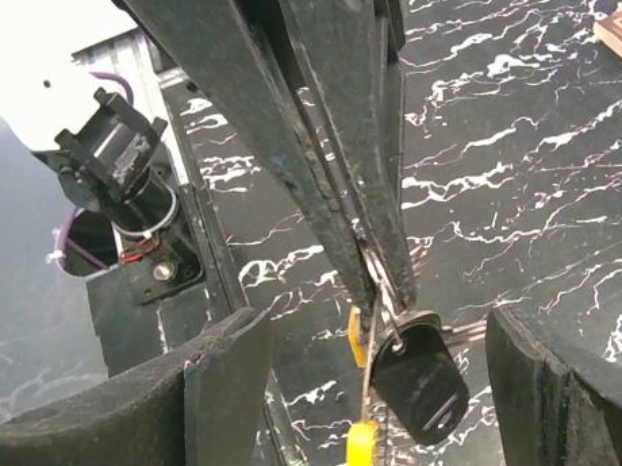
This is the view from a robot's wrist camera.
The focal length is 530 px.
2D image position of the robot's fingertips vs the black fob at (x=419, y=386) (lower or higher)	Higher.
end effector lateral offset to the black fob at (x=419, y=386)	Right: 15 mm.
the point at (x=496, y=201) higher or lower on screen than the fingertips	Higher.
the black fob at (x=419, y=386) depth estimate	133 mm.
